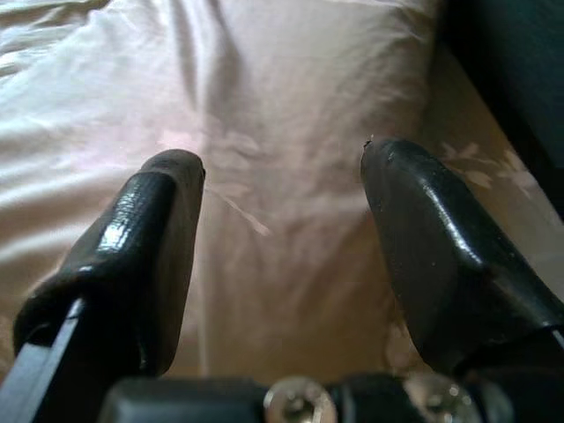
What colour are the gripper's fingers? Black
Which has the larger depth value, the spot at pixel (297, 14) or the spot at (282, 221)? The spot at pixel (297, 14)
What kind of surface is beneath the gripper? A fabric-covered surface with a floral pattern
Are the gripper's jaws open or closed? The jaws are open, with a wide gap between them.
